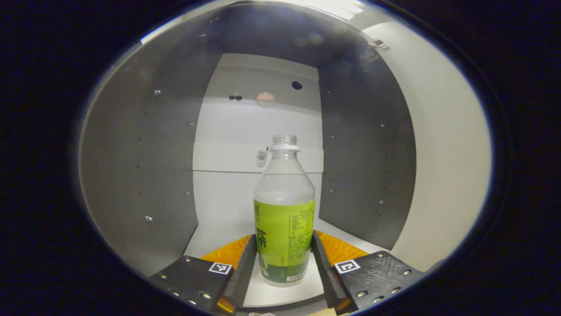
point [283, 161] camera distance (millimetres): 137
point [167, 185] camera distance (millimetres): 163
point [377, 110] camera distance (millimetres): 220
point [289, 202] camera distance (millimetres): 113
point [311, 141] camera distance (millimetres): 400
point [367, 240] camera distance (millimetres): 205
